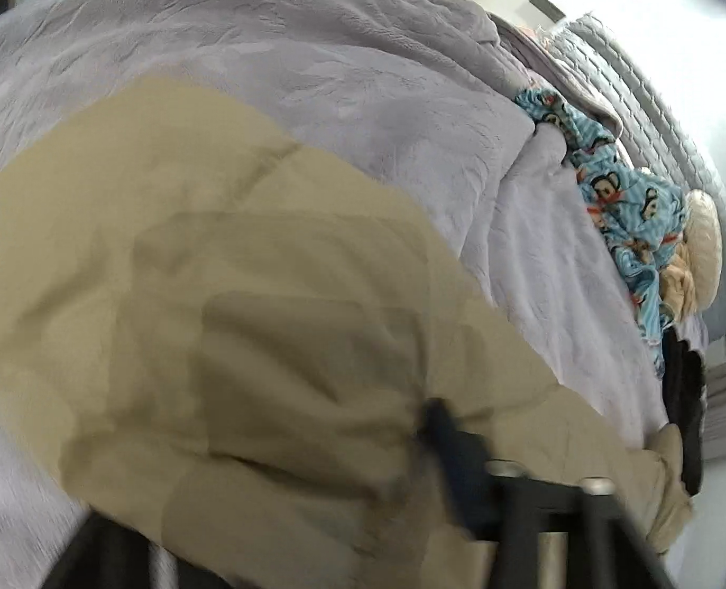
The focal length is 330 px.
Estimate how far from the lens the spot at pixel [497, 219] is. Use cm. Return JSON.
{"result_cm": 21.5}
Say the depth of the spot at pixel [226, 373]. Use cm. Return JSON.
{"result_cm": 8.3}
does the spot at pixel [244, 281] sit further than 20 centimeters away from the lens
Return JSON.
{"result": false}
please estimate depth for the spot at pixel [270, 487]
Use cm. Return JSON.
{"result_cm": 7.9}
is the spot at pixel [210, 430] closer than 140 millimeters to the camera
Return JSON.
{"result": true}
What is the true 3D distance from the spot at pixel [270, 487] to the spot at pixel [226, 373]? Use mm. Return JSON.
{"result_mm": 35}
